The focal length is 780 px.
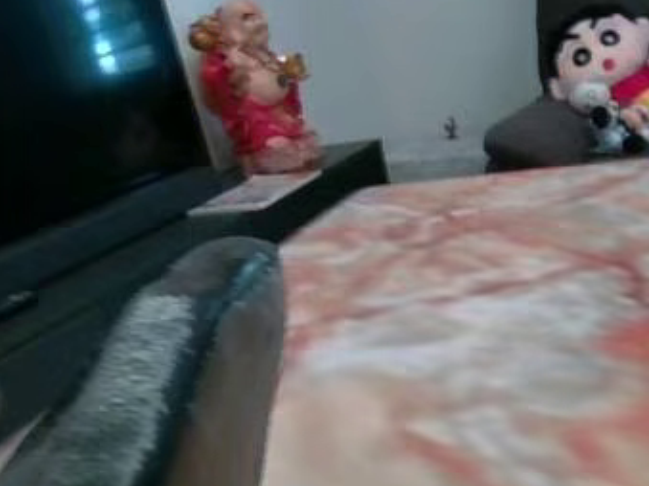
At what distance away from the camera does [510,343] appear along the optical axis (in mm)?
460

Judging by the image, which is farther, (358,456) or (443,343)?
(443,343)

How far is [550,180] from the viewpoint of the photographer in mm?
798

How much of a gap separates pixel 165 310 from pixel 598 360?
385mm

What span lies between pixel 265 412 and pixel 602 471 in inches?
10.93

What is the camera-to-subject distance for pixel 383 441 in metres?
0.390

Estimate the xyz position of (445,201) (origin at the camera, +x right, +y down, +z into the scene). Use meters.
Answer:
(0.125, -0.043, 0.805)

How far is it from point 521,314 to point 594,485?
0.201 m

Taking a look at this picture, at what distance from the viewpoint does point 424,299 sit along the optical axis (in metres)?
0.561

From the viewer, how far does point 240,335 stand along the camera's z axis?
0.251 ft

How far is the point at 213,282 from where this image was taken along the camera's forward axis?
0.078m

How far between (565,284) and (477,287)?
0.064 m

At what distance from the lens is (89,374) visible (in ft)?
0.216

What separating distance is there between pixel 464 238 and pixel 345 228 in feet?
0.504

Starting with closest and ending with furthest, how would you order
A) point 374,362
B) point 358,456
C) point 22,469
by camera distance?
point 22,469 < point 358,456 < point 374,362

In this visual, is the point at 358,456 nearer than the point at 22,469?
No

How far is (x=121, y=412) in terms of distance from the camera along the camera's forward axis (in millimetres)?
61

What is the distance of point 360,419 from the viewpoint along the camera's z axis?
0.415 metres

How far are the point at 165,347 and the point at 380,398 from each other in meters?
0.377

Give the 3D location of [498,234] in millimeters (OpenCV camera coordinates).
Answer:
(151, -8, 669)

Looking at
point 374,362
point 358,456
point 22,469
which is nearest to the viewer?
point 22,469

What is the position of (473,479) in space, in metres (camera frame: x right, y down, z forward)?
(0.067, 0.106, 0.339)

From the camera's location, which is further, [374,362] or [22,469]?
[374,362]
